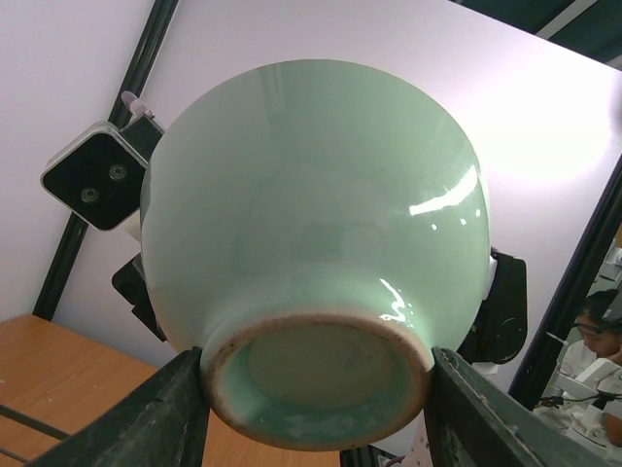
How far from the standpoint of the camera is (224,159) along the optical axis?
0.094 meters

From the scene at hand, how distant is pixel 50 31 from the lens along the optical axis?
0.577 metres

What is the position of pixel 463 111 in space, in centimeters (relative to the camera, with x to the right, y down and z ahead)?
(32.0, -25.4, 78.0)

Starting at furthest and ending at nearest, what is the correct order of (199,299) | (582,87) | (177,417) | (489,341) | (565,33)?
(565,33)
(582,87)
(489,341)
(199,299)
(177,417)

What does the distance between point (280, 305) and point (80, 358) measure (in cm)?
79.1

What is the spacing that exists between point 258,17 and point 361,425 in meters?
0.872

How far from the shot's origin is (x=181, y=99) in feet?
2.665

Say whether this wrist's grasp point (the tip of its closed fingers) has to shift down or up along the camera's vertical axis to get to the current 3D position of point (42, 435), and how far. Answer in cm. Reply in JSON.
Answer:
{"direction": "down", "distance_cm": 23.8}

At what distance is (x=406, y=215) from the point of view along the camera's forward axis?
0.294 feet

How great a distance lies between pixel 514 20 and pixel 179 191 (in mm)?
3411

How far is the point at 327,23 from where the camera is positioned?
0.788 m

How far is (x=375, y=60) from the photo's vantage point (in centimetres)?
78.5

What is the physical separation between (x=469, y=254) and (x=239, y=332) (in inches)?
2.49

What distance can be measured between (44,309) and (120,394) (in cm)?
31.7

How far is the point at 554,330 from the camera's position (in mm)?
774

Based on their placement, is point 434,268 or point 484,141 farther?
point 484,141

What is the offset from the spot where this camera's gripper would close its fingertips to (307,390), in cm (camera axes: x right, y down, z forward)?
(-0.1, 0.4, 0.0)

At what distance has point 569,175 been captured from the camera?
776 millimetres

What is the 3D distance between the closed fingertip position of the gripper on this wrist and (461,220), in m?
0.054

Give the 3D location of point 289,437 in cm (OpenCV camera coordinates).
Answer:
(-0.5, 5.1, 9.4)

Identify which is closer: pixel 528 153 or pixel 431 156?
pixel 431 156

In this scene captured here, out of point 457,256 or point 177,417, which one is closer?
point 177,417

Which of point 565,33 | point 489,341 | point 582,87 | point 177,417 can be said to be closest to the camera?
point 177,417

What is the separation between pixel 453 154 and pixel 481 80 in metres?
0.801

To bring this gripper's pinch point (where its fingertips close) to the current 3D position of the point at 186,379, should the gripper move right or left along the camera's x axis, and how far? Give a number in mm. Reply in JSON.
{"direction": "left", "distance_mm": 27}

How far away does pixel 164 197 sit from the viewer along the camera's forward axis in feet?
0.339

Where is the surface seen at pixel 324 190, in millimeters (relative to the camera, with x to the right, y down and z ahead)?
(4, -10, 87)
